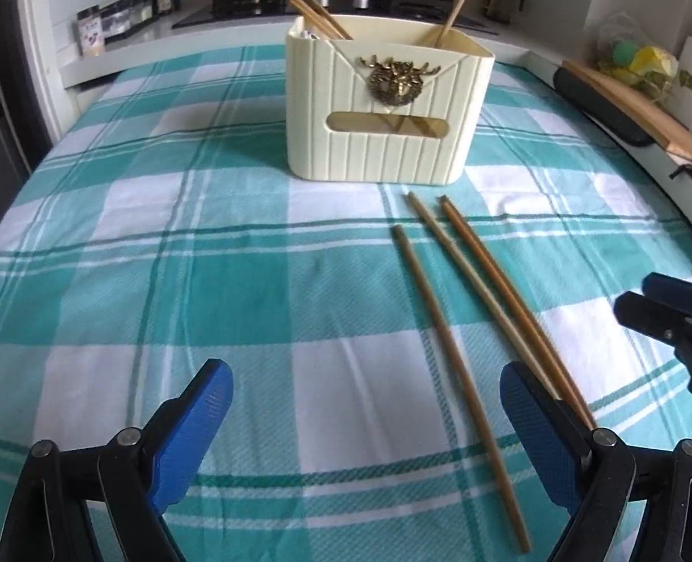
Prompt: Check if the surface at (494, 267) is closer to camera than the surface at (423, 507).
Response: no

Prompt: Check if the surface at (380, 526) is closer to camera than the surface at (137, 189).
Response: yes

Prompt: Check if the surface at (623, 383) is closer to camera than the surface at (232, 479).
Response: no

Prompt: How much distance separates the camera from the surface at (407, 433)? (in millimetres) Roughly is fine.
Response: approximately 168 millimeters

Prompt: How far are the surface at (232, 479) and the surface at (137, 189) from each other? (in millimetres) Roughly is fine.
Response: approximately 264 millimeters

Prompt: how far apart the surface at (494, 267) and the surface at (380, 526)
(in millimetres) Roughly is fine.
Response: approximately 187 millimeters

